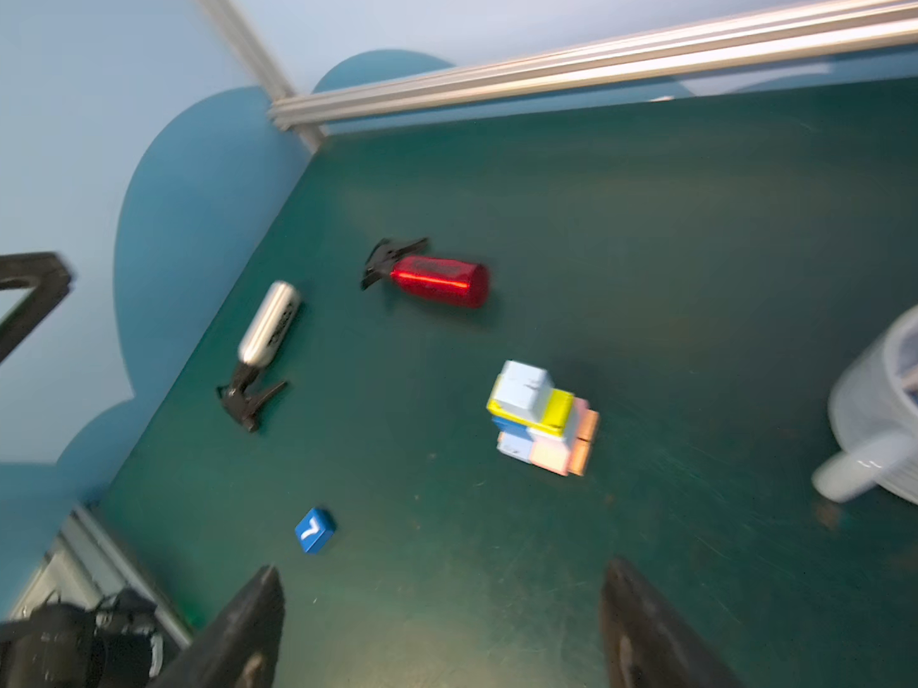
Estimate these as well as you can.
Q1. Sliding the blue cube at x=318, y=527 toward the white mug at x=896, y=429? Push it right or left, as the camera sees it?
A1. right

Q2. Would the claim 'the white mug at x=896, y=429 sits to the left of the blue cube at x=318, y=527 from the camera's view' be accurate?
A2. no

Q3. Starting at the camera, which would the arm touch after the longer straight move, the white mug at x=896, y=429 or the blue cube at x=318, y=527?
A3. the blue cube

